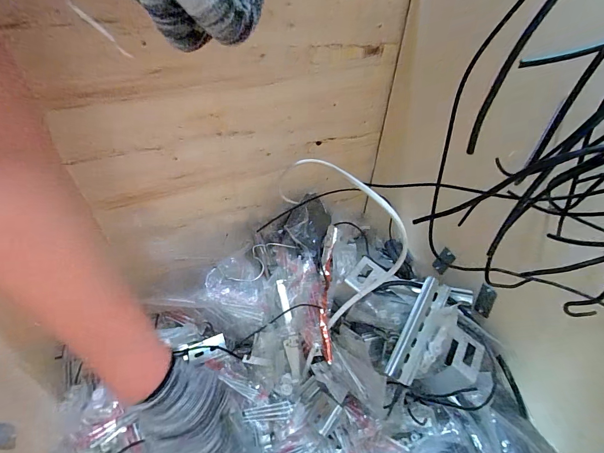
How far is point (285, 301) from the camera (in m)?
0.43
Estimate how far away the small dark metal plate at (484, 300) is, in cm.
41.4
